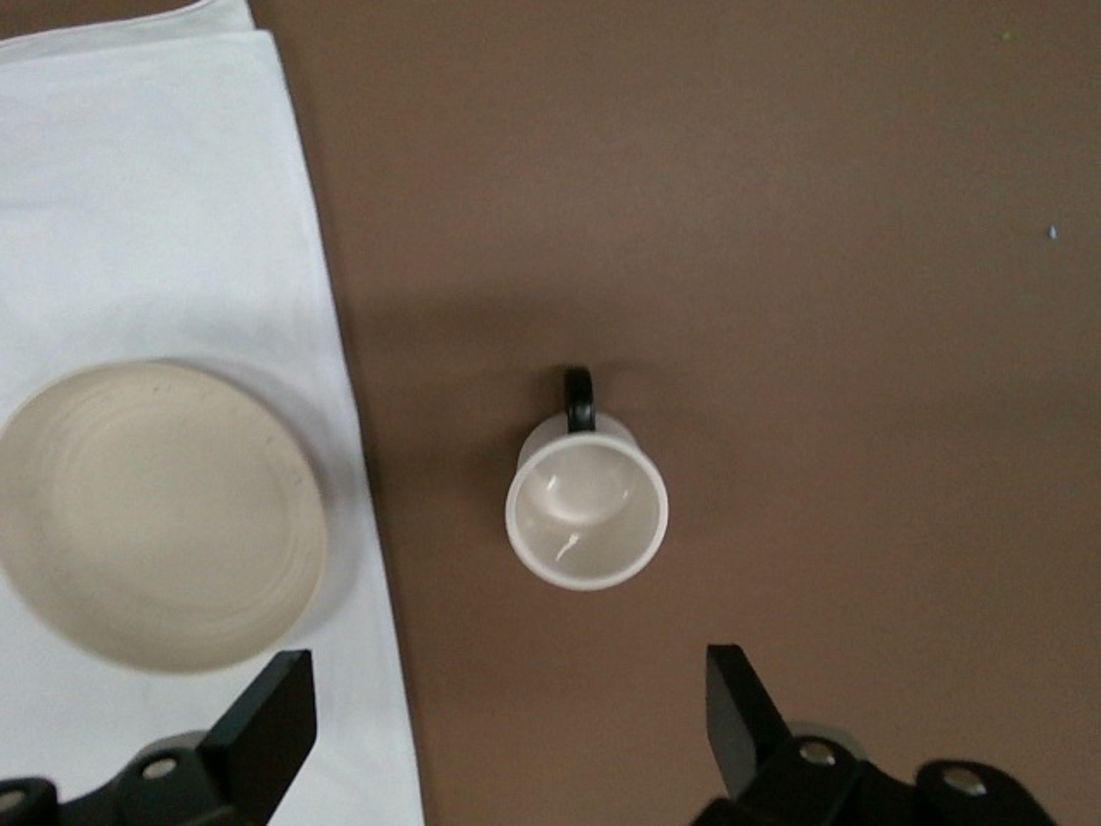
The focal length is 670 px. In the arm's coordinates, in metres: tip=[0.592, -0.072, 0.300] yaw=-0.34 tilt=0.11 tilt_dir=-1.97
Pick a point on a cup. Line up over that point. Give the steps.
Cup: at (587, 506)
Spot straight below the gripper: (537, 404)
Gap right in the image ~ 0.035 m
Gap up in the image ~ -0.074 m
Image right, in the arm's axes = (cos(yaw), sin(yaw)) = (cos(-0.34), sin(-0.34)) = (0.943, -0.333)
Image up, in the arm's axes = (-sin(yaw), cos(yaw)) = (0.333, 0.943)
Move = gap right * image right + gap up * image up = 0.035 * (0.943, -0.333) + (-0.074) * (0.333, 0.943) = (0.008, -0.081) m
New position = tip + move = (0.592, -0.072) + (0.008, -0.081) = (0.600, -0.153) m
Distance to move = sqrt(0.008**2 + (-0.081)**2) = 0.081 m
Already lined up (within 0.02 m)? 0.081 >= 0.02, so no
